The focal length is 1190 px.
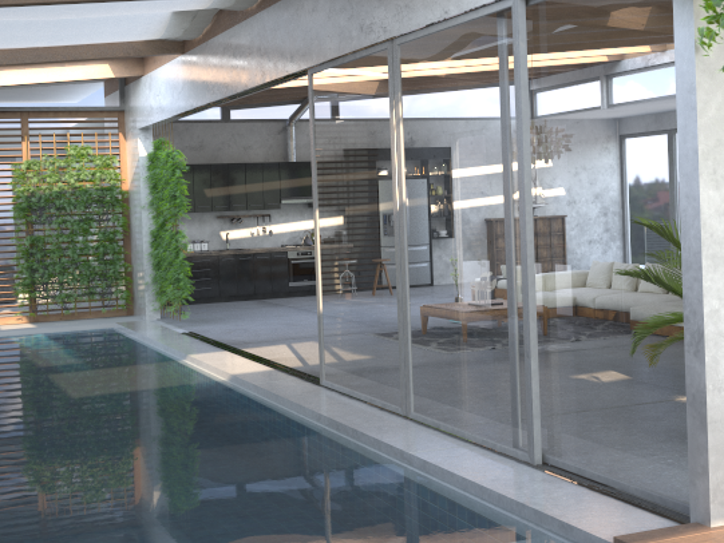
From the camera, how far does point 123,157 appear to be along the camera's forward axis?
58.5ft

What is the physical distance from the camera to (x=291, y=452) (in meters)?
7.89

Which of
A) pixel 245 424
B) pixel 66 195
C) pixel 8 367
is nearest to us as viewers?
pixel 245 424

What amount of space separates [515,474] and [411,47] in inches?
122

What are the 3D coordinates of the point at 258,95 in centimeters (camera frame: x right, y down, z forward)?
(-160, -274, 1838)

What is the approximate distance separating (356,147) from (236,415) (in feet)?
7.54

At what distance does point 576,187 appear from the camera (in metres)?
6.48

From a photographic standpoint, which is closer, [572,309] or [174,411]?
[572,309]

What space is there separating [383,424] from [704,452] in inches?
130

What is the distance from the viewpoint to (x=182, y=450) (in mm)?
8134

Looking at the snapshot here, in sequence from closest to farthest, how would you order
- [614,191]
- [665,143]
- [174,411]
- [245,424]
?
[665,143], [614,191], [245,424], [174,411]

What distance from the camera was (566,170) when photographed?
6.55 metres

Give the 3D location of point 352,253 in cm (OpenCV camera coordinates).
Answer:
(-7, -15, 944)

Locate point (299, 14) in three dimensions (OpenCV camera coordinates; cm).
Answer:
(-55, -224, 1025)

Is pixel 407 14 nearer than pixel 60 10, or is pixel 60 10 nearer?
pixel 407 14

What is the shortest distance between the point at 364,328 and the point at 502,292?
230cm

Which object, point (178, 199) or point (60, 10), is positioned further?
point (178, 199)

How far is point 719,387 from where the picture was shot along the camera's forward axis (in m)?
5.42

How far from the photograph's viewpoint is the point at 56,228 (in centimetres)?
1729

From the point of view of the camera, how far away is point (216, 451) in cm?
804

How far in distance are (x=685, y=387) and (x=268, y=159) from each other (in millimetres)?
15401

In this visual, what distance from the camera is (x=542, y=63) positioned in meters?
6.72

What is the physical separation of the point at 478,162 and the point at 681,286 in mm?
2014
